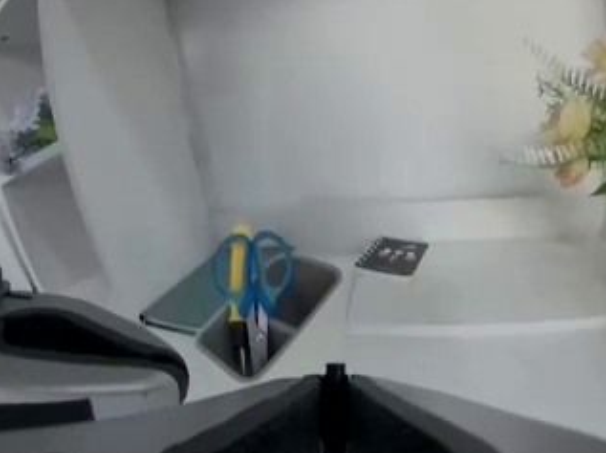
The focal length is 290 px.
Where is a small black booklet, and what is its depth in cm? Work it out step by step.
Location: (392, 253)
Edge pixels: (363, 252), (422, 261)
Size in the image = sqrt((422 - 363)^2 + (261 - 252)^2) = 60 px
Physical size ≈ 8.4 cm
Depth = focal length * physical size / size in the image = 290 * 8.4 / 60 = 40.6 cm
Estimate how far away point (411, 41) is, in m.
0.358
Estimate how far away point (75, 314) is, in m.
0.110
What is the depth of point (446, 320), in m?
0.283
